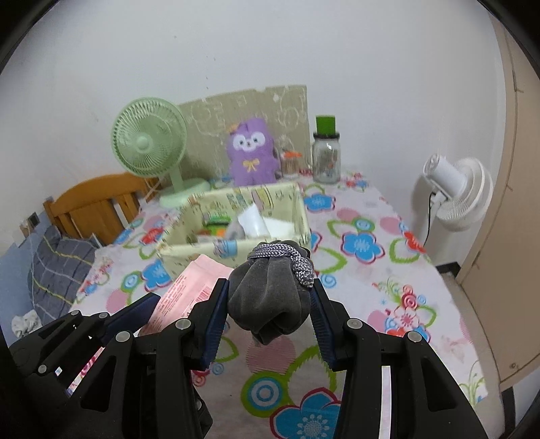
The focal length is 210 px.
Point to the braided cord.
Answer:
[302, 269]

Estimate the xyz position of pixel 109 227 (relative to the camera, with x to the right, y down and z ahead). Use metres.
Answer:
(-0.769, -0.018, 0.795)

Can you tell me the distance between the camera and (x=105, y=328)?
86mm

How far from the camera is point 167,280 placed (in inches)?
12.87

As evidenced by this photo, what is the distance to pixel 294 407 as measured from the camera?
156mm

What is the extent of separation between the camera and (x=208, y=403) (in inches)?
6.47

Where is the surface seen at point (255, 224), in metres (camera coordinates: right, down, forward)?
(-0.019, -0.011, 0.299)

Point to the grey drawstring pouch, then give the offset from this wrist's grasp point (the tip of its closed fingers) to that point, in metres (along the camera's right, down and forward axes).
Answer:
[268, 301], offset (-0.001, -0.005, -0.039)

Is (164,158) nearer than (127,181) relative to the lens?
Yes

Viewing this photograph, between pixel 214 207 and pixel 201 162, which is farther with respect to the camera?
pixel 201 162

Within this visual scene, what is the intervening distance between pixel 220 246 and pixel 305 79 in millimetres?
572

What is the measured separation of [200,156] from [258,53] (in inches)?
15.53

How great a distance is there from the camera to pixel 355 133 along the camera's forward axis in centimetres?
58.9

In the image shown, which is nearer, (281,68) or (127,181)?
(281,68)

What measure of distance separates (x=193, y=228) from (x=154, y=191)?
474mm

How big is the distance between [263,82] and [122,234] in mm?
602

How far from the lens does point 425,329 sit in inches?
7.55

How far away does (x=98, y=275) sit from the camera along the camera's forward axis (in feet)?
1.144

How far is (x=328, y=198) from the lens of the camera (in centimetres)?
48.6

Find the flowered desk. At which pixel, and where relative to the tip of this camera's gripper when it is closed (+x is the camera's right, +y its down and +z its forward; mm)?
(371, 216), offset (220, -68, 277)
